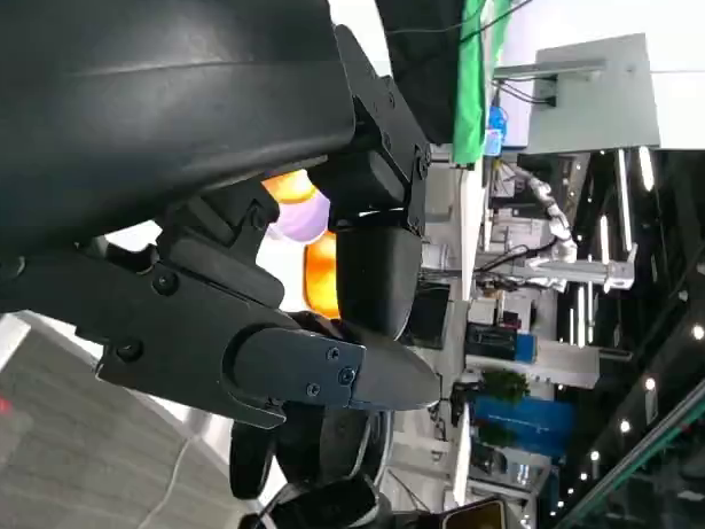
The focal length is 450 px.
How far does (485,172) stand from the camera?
1.64m

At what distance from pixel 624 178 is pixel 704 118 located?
106.74 inches

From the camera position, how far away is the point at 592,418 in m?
4.62

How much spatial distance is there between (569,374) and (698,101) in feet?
11.03

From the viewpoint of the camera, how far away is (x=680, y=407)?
3.25 metres

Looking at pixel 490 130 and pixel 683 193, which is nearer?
pixel 490 130

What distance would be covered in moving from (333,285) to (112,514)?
1194 mm

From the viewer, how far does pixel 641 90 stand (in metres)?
1.33

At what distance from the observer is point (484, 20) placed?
2.964ft

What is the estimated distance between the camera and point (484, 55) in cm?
93.2

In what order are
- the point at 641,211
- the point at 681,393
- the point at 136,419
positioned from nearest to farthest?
the point at 136,419, the point at 681,393, the point at 641,211

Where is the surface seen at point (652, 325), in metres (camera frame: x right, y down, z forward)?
(2.896, 0.589, 4.250)

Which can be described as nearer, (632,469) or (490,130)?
(490,130)

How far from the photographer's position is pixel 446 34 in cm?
85.7

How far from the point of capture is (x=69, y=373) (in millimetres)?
1060

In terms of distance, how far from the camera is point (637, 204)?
14.855 ft

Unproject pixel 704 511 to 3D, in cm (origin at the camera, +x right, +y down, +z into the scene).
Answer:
(255.4, 179.8, 318.6)

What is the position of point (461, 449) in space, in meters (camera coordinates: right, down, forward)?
(0.610, 1.038, 2.506)

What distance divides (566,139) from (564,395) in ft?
13.78

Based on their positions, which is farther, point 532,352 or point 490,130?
point 532,352

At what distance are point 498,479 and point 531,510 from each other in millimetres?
428

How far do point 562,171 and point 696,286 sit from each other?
1.85 m

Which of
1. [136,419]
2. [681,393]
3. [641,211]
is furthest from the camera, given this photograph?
[641,211]
